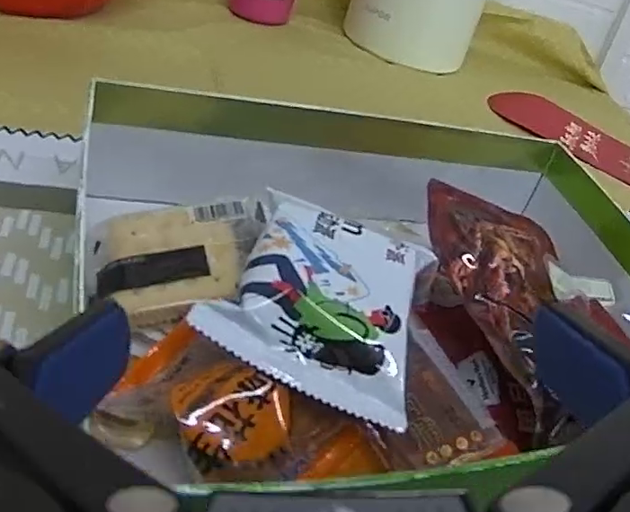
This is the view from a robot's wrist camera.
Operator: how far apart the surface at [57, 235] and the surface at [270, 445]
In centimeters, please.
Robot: It's about 16.1 centimeters.
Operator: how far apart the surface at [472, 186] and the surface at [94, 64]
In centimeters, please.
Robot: It's about 27.5 centimeters.
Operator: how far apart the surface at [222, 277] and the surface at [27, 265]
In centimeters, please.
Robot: It's about 9.5 centimeters.
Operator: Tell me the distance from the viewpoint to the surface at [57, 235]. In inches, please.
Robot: Close to 12.0 inches.
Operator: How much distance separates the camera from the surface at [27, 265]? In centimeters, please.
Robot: The camera is 28.5 centimeters from the surface at [27, 265].
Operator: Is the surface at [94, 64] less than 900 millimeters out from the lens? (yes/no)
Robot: Yes
